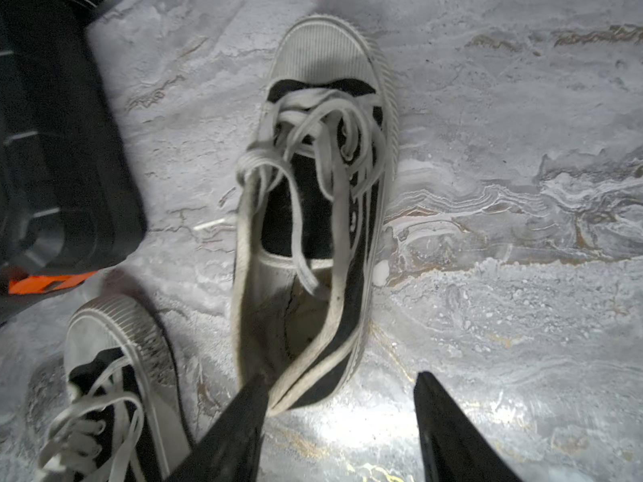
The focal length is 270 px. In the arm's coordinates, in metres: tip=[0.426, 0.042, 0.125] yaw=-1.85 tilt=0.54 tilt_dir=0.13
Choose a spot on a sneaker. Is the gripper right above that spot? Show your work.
Sneaker: pixel (300, 239)
Going straight down, the gripper lands at: (380, 310)
Error right in the picture: about -0.039 m
Error up in the picture: about 0.050 m
Picture right, in the arm's axes = (cos(yaw), sin(yaw)) = (cos(-1.85), sin(-1.85)) = (-0.276, -0.961)
Picture up, in the arm's axes = (-sin(yaw), cos(yaw)) = (0.961, -0.276)
Move = error right * picture right + error up * picture up = -0.039 * (-0.276, -0.961) + 0.050 * (0.961, -0.276) = (0.059, 0.024) m
Target = tip + move = (0.426, 0.042) + (0.059, 0.024) = (0.485, 0.066) m
Distance to move = sqrt(0.059^2 + 0.024^2) = 0.064 m
Lined up (within 0.02 m)? 0.064 >= 0.02, so no
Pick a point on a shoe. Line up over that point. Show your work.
Shoe: pixel (118, 434)
Going straight down, the gripper lands at: (380, 310)
Error right in the picture: about -0.192 m
Error up in the picture: about -0.088 m
Picture right, in the arm's axes = (cos(yaw), sin(yaw)) = (cos(-1.85), sin(-1.85)) = (-0.276, -0.961)
Picture up, in the arm's axes = (-sin(yaw), cos(yaw)) = (0.961, -0.276)
Move = error right * picture right + error up * picture up = -0.192 * (-0.276, -0.961) + (-0.088) * (0.961, -0.276) = (-0.032, 0.209) m
Target = tip + move = (0.426, 0.042) + (-0.032, 0.209) = (0.394, 0.251) m
Distance to move = sqrt((-0.032)^2 + 0.209^2) = 0.211 m
Lined up before moving (within 0.02 m)? 0.211 >= 0.02, so no
